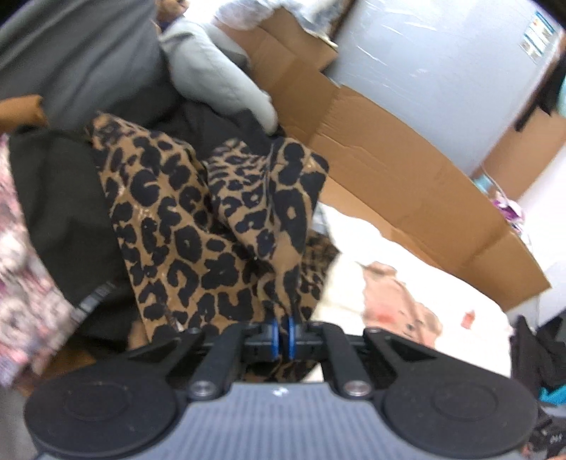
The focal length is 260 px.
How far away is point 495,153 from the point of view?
59.2cm

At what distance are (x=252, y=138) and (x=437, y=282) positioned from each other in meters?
0.463

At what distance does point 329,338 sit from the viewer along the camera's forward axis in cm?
8.7

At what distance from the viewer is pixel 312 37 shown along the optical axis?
424 millimetres

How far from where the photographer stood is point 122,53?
249 millimetres

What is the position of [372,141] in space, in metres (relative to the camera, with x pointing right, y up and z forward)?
(0.211, 0.248, 0.540)

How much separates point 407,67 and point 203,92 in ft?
1.426

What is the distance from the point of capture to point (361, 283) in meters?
0.419

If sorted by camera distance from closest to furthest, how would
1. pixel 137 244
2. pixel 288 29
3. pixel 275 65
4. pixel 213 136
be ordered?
pixel 137 244, pixel 213 136, pixel 288 29, pixel 275 65

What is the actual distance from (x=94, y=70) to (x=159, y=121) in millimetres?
144

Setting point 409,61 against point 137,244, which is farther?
point 409,61

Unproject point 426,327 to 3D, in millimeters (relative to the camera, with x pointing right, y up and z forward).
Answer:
(266, -145, 410)

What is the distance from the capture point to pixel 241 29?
0.440m

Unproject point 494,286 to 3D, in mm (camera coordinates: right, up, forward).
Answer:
(574, -103, 521)

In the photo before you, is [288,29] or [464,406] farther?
[288,29]

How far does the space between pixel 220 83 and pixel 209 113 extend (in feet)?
0.167

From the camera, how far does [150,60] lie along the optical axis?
0.962ft

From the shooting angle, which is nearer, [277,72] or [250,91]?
[250,91]

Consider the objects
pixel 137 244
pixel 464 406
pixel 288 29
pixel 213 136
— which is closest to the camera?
pixel 464 406

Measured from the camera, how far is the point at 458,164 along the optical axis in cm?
49.6

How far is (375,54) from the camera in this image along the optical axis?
43.3 centimetres

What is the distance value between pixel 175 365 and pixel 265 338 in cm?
3.7

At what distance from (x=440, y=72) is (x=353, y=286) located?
50.1cm
